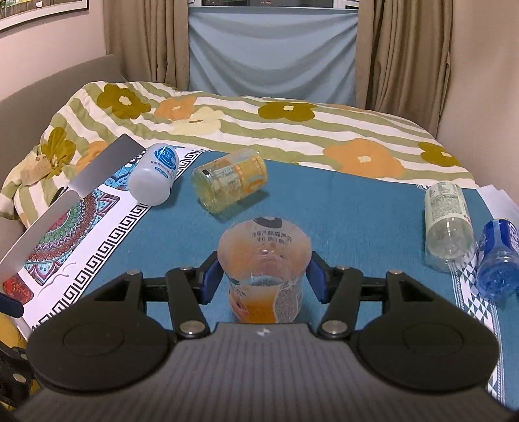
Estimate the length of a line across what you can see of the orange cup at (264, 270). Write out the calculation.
Real size ≈ 4.1 cm
Endpoints: (223, 270), (305, 270)
Size in the image = 305 − 223 = 82 px
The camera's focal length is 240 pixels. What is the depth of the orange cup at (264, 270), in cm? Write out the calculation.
Depth = focal length × real size ÷ size in the image = 240 × 4.1 ÷ 82 = 12.0 cm
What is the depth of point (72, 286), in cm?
20.1
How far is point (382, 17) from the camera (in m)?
0.960
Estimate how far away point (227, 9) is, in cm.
119.4
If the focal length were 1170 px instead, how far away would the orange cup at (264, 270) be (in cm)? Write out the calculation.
Depth = focal length × real size ÷ size in the image = 1170 × 4.1 ÷ 82 = 58.5 cm
